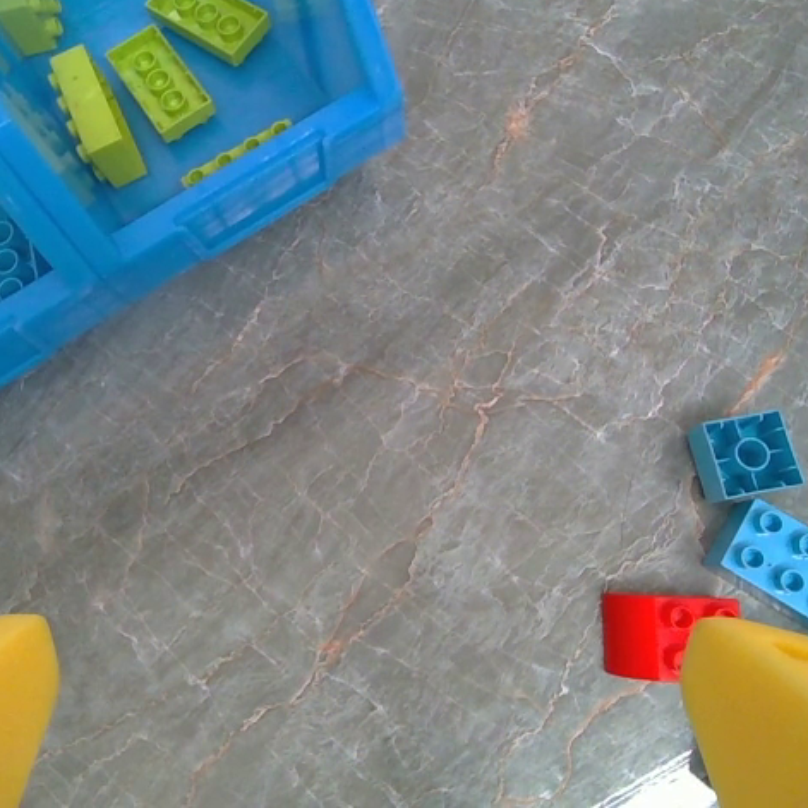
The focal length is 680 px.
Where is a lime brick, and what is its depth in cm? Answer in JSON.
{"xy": [158, 79], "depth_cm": 36.1}
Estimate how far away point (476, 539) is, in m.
0.29
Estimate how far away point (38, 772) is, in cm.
28.7
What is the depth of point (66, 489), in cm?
31.8
